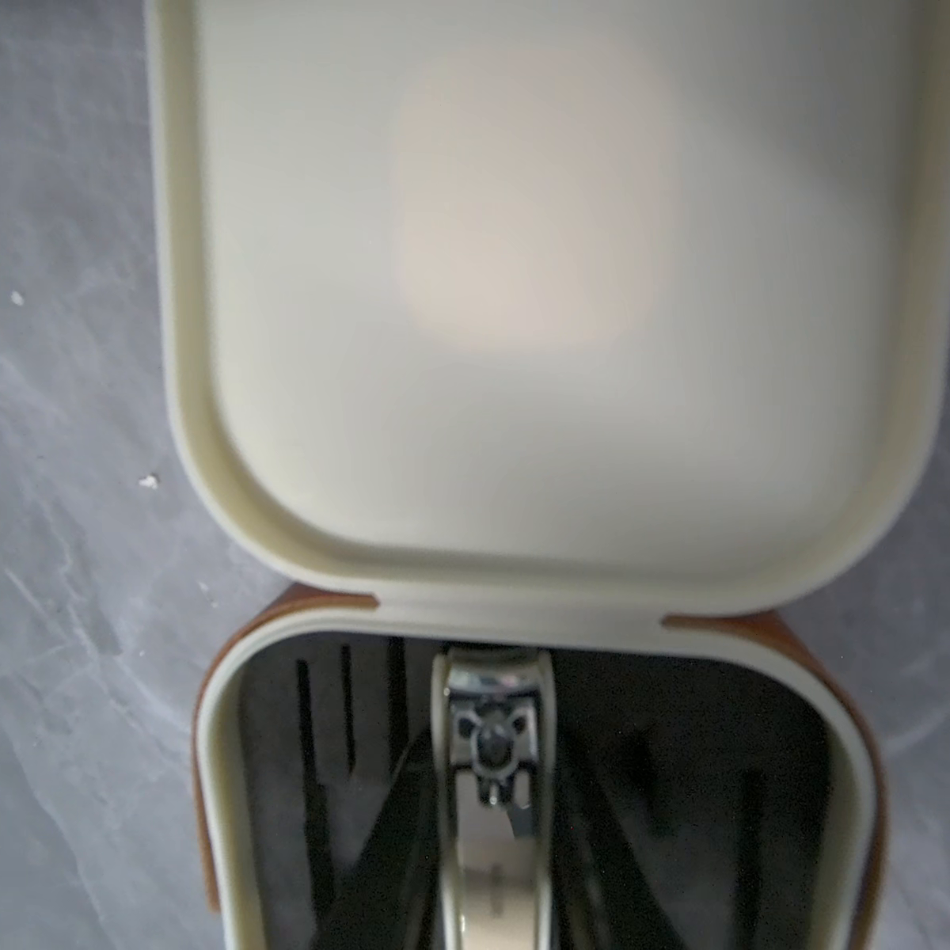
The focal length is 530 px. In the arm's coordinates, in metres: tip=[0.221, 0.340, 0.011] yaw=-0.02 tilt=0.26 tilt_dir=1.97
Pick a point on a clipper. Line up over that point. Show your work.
Clipper: pixel (492, 739)
Going straight down, the gripper lands at: (471, 771)
Gap right in the picture: about 0.005 m
Gap up in the picture: about 0.018 m
Picture right, in the arm's axes = (cos(yaw), sin(yaw)) = (cos(-0.02), sin(-0.02)) = (1.000, -0.020)
Picture up, in the arm's axes = (-sin(yaw), cos(yaw)) = (0.020, 1.000)
Move = gap right * picture right + gap up * picture up = 0.005 * (1.000, -0.020) + 0.018 * (0.020, 1.000) = (0.005, 0.018) m
New position = tip + move = (0.221, 0.340) + (0.005, 0.018) = (0.226, 0.358) m
Length of the move = sqrt(0.005^2 + 0.018^2) = 0.019 m
Already lined up (within 0.02 m)? 0.019 < 0.02, so yes
